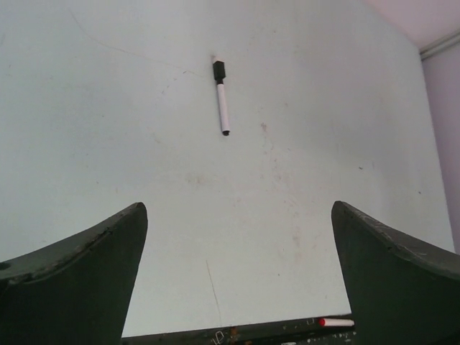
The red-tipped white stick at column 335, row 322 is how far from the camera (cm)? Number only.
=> 45.9
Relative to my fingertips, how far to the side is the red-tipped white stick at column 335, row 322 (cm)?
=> 13.7 right
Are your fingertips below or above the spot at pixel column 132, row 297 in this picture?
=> above
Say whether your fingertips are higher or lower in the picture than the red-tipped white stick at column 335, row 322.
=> higher
